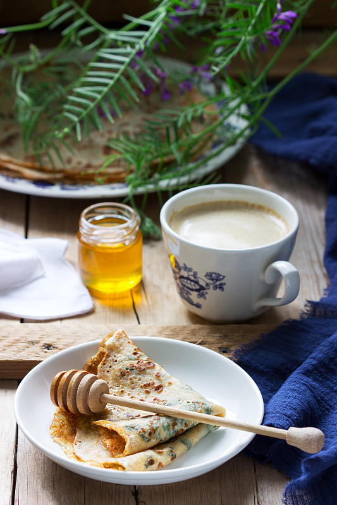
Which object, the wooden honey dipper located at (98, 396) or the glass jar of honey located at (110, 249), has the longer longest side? the wooden honey dipper
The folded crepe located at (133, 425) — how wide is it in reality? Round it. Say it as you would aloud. nine centimetres
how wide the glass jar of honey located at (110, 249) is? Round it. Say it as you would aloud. four centimetres
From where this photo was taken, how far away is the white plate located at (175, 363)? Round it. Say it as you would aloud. fifty-six centimetres
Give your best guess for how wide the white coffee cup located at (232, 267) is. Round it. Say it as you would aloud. ten centimetres
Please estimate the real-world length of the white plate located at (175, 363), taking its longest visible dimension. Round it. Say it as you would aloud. fourteen centimetres
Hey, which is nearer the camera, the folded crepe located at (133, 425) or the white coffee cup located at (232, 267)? the folded crepe
